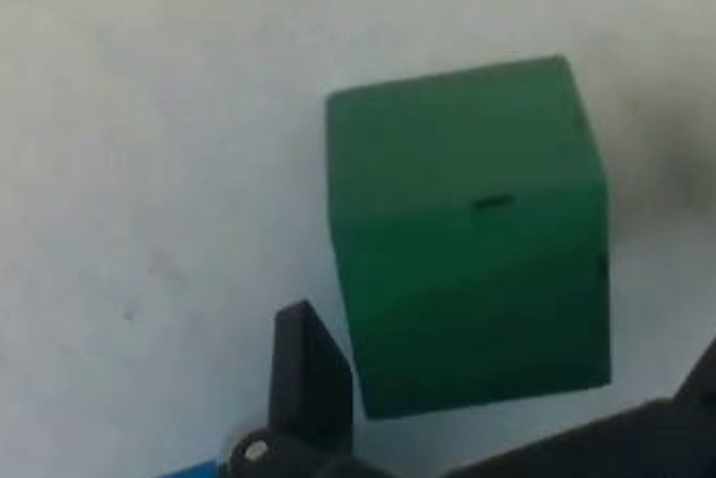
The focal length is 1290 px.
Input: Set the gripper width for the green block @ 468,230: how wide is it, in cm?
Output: 4.9
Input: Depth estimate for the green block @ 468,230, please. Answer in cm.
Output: 22.9
